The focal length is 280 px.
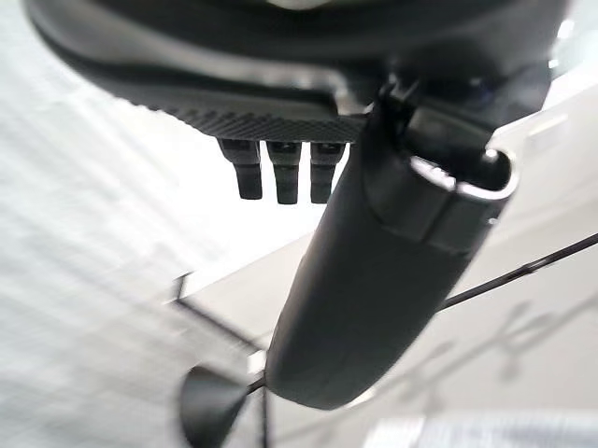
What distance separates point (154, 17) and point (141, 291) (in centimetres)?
103.4

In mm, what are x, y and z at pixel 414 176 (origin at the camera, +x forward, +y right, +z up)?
(60, 22, 12)

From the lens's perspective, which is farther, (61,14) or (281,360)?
(281,360)

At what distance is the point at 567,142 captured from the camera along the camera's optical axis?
0.862m

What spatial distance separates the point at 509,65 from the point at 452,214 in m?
0.029

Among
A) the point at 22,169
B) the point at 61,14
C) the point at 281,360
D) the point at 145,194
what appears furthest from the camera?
the point at 145,194

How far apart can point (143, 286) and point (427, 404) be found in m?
0.948

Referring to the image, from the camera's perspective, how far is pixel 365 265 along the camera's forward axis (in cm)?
7.6

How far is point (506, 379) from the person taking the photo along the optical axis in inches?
30.20

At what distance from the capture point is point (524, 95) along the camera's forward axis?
0.057 meters

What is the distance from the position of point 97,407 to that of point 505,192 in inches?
37.70

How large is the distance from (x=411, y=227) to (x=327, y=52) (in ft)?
0.133

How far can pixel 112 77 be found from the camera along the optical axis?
0.192 ft

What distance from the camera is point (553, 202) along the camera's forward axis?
3.289 ft

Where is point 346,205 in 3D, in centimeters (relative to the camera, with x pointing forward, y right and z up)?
(7.2, 0.9, 0.7)

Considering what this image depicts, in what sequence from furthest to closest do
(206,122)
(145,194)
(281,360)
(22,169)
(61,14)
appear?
1. (145,194)
2. (22,169)
3. (281,360)
4. (206,122)
5. (61,14)

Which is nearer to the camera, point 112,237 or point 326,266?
point 326,266

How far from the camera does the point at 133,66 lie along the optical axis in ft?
0.185

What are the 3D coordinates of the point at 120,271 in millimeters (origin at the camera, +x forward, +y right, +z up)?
(874, -593, -112)

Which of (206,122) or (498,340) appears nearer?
(206,122)

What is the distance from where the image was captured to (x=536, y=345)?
2.581 feet

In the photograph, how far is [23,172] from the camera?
2.383ft

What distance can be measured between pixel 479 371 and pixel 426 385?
156 mm
